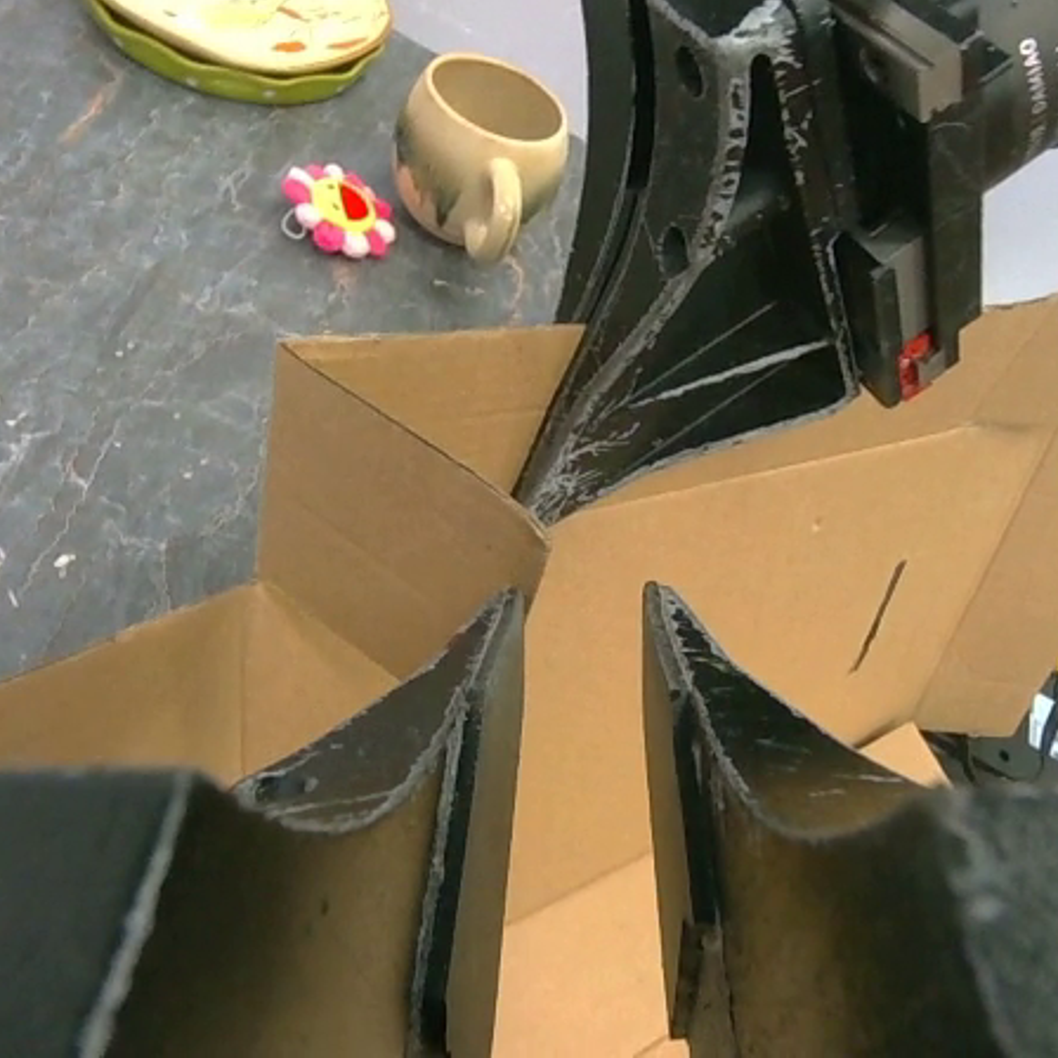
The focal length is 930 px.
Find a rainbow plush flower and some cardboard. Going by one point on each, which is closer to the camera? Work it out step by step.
Rainbow plush flower: at (338, 209), depth ~ 52.8 cm
Cardboard: at (896, 563), depth ~ 35.4 cm
Compare the depths: 35.4 < 52.8
Closer: cardboard
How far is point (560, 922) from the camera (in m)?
0.346
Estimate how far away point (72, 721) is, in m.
0.170
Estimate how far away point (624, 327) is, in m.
0.180
